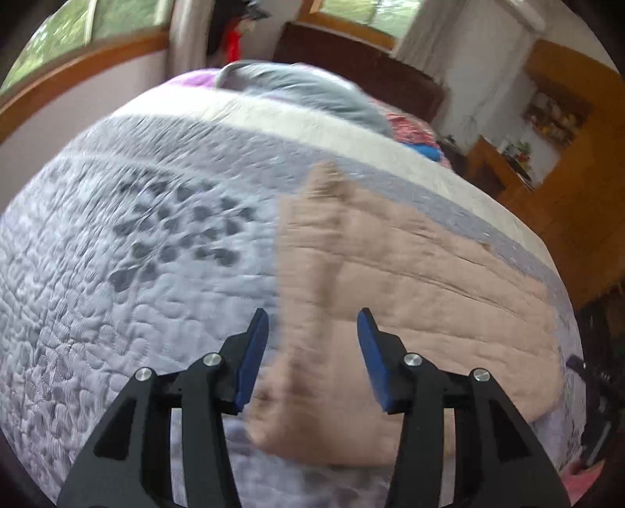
**camera to the grey-lilac bed quilt at (137, 293) distance pls
Tell me briefly.**
Maybe 18 cm.

**Please report the distance between the lens and the surface at (300, 68). Tell me briefly.**
That's 72 cm.

**Let me know whether the surface at (485, 155) is farther from the camera than 500 cm. (Y/N)**
N

